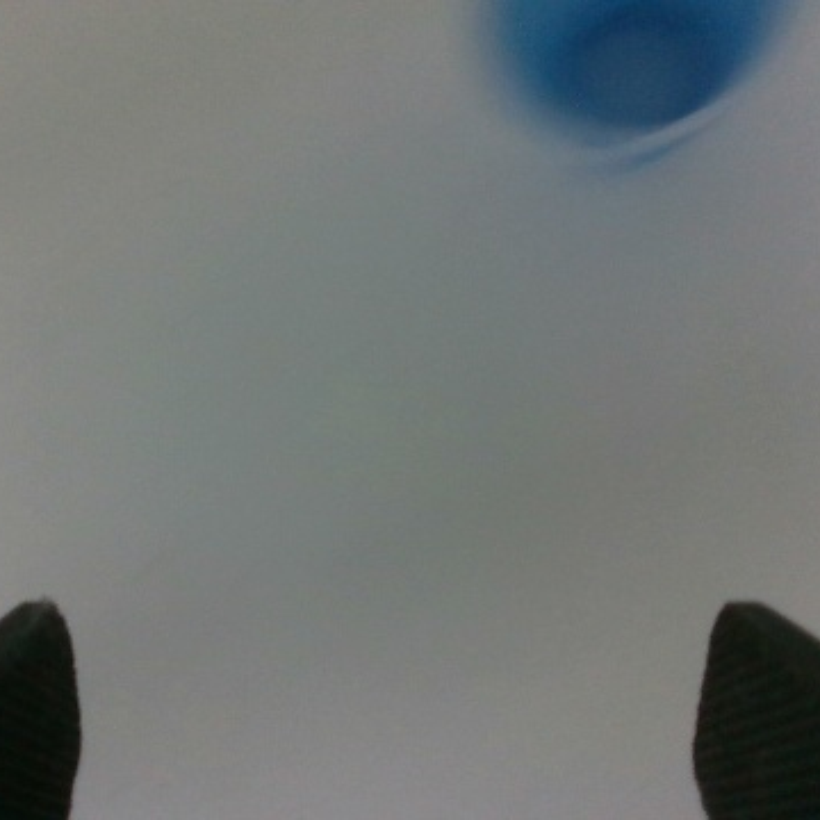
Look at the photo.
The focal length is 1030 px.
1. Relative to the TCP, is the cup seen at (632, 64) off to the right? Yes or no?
Yes
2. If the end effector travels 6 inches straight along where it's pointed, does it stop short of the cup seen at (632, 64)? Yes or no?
Yes
